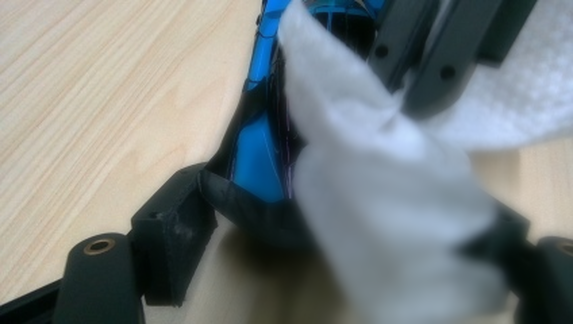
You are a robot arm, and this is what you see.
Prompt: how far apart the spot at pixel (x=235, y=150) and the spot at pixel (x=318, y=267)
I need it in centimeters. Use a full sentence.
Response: The straight-line distance between the spot at pixel (x=235, y=150) and the spot at pixel (x=318, y=267) is 5.1cm.

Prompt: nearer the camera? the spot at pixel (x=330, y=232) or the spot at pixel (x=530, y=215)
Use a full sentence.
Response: In this photo, of the spot at pixel (x=330, y=232) and the spot at pixel (x=530, y=215), the one closer to the camera is the spot at pixel (x=330, y=232).

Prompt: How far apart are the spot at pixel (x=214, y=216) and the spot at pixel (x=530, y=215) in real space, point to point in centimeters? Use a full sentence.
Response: A string stretched from the spot at pixel (x=214, y=216) to the spot at pixel (x=530, y=215) would measure 11.1cm.

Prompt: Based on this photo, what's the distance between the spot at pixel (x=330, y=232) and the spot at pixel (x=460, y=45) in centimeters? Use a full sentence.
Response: The spot at pixel (x=460, y=45) lies at a distance from the spot at pixel (x=330, y=232) of about 4.9cm.

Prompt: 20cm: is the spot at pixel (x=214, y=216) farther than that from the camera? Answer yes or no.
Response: no

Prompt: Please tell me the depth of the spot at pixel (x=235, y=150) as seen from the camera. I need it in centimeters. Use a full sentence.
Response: The estimated depth of the spot at pixel (x=235, y=150) from the camera is 8.5cm.

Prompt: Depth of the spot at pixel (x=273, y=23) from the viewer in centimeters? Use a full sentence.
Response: The camera sees the spot at pixel (x=273, y=23) at a depth of 11.0cm.

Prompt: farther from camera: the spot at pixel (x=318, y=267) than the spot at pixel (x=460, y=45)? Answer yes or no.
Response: yes

